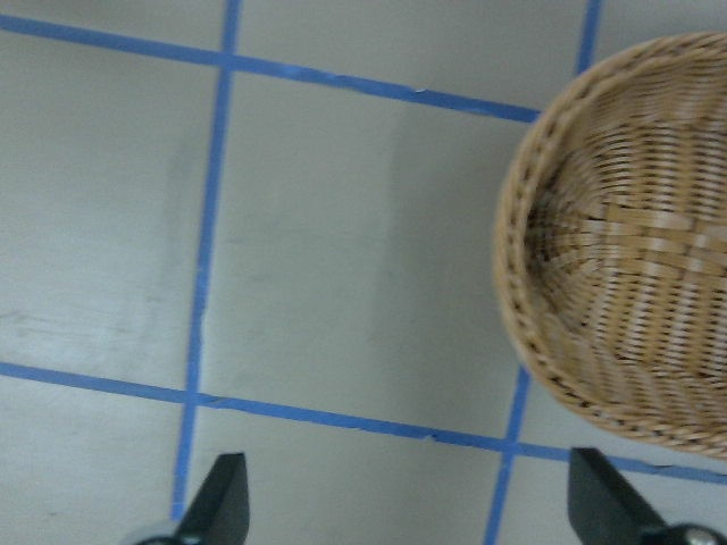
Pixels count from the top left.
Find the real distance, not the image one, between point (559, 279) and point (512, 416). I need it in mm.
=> 104 mm.
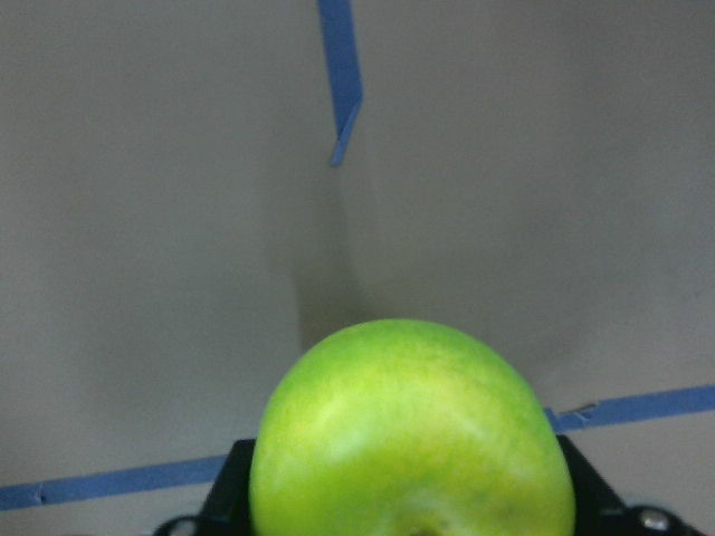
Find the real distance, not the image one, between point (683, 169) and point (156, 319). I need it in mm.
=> 180 mm.
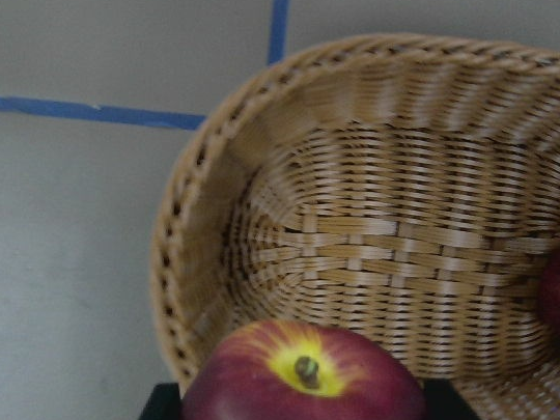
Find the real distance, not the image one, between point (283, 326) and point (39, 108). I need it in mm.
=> 220 mm.
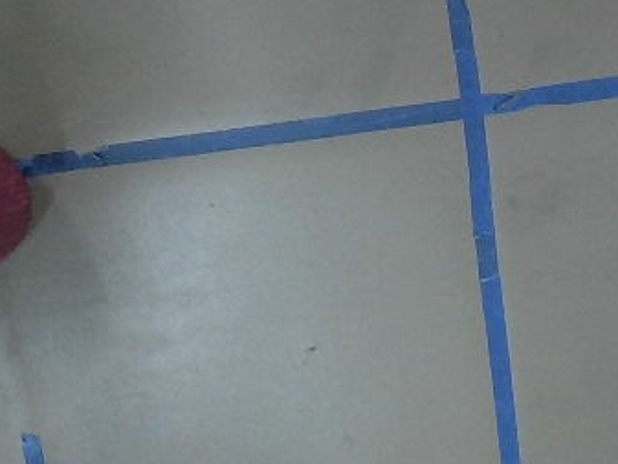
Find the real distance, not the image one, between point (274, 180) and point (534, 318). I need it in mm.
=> 145 mm.
